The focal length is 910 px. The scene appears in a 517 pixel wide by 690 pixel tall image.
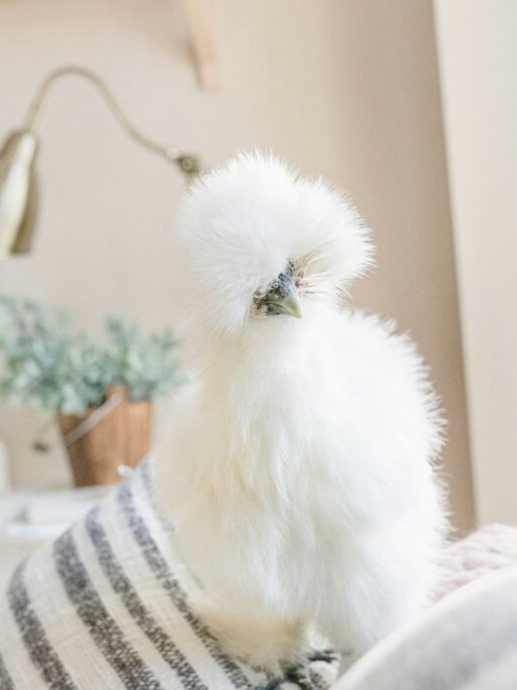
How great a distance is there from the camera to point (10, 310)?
1456mm

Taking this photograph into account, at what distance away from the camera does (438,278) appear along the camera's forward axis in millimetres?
1524

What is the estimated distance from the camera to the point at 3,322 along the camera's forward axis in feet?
4.71

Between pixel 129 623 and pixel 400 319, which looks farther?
pixel 400 319

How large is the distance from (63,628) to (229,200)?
32cm

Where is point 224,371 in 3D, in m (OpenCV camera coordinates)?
(-0.02, 0.02, 0.52)

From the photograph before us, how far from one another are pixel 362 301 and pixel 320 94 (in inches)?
14.0

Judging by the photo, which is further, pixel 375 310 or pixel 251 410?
pixel 375 310

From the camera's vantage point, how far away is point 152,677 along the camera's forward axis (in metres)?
0.55

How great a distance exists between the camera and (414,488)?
53 cm

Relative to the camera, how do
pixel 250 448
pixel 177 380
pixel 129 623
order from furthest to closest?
pixel 177 380
pixel 129 623
pixel 250 448

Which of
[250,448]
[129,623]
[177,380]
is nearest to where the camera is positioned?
[250,448]

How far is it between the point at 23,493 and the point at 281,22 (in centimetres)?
90

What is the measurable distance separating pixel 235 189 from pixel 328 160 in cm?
109

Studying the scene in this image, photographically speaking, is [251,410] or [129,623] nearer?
[251,410]

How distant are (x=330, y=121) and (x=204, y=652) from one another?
113 centimetres

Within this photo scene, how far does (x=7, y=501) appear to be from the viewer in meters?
1.49

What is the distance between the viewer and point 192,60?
1.58 meters

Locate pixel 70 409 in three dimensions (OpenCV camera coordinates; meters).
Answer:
(-0.28, 0.10, 1.36)

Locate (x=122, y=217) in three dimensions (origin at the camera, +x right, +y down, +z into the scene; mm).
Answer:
(-244, -227, 1633)

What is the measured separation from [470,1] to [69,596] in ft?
2.99

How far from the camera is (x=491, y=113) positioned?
45.4 inches

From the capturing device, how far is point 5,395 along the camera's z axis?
142 cm
